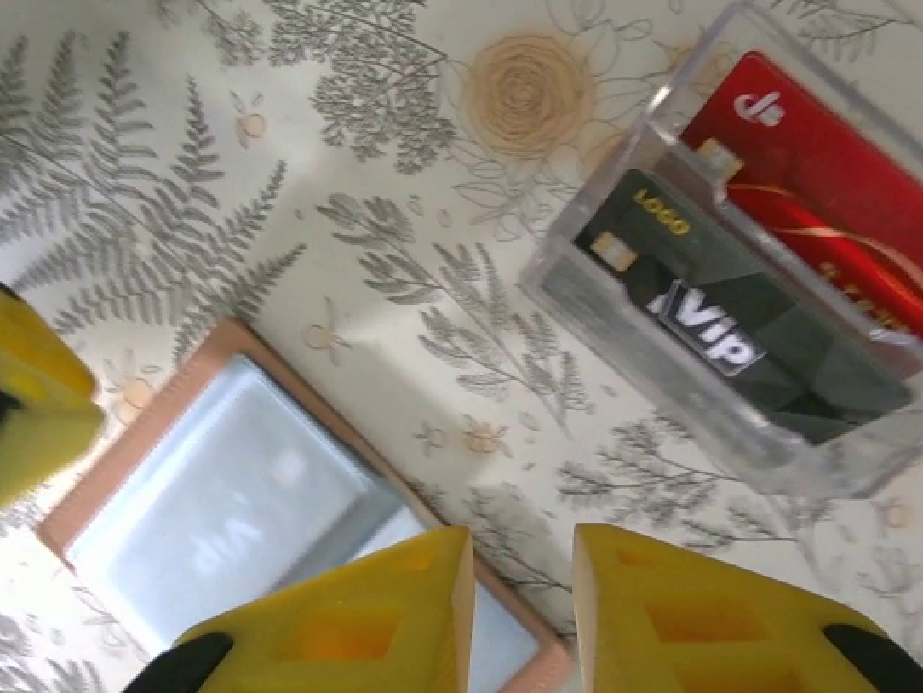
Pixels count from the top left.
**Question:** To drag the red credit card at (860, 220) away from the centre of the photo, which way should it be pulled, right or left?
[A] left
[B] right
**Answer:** B

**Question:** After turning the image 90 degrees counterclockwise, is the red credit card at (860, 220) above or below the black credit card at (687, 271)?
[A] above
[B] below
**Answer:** A

